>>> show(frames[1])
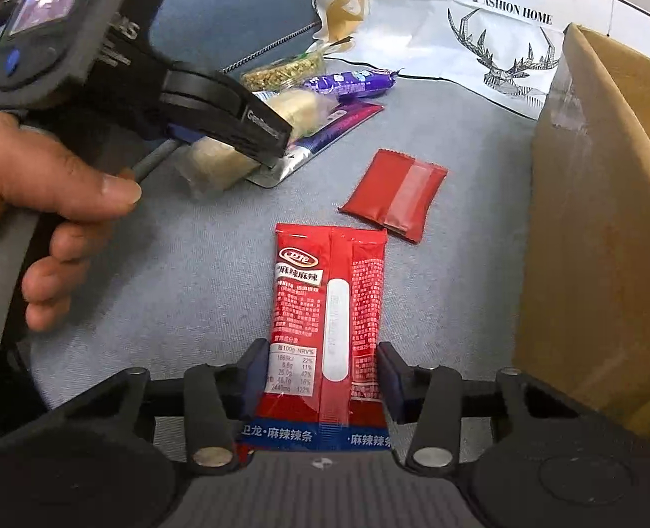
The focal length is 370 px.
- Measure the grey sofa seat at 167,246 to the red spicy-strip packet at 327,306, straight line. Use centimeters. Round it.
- 14cm
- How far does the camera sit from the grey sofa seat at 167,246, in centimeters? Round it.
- 23cm
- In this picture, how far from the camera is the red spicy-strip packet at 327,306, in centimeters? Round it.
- 15cm
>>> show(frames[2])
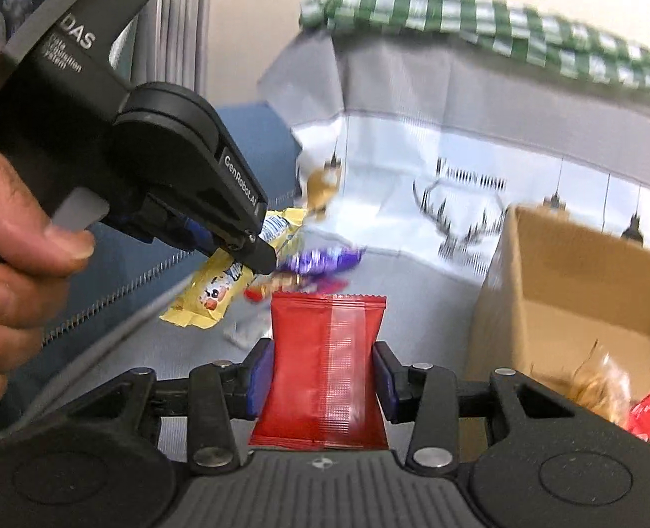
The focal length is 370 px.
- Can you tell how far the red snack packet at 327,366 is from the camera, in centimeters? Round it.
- 13cm
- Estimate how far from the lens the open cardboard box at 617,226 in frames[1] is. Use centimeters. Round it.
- 10cm
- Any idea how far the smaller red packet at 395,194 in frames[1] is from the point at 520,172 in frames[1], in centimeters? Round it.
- 13cm
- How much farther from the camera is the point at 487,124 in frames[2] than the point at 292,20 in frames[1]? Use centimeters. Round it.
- 15cm
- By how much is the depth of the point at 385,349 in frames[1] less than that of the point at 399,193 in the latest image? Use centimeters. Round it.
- 50cm
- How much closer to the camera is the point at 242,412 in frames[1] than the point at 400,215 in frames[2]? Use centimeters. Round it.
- 53cm
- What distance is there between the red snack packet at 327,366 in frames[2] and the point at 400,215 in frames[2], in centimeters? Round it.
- 52cm
